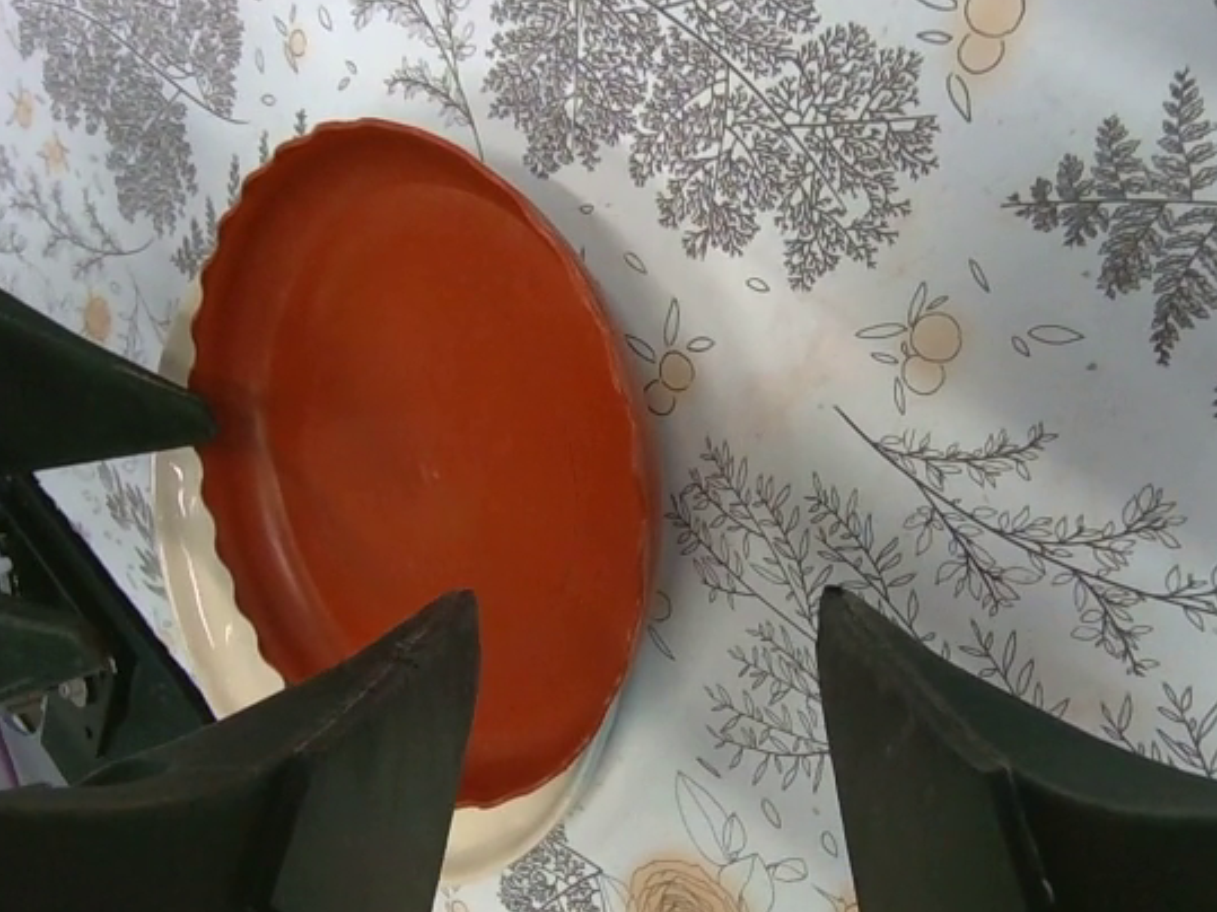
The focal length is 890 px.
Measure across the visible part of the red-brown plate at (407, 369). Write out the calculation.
True size ~ 16.6 cm
Edges: (334, 125), (510, 798)
Size in the image = sqrt((510 - 334)**2 + (798 - 125)**2) = 696 px
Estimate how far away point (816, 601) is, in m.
0.20
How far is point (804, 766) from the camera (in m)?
0.21
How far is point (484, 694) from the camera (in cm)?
23.7
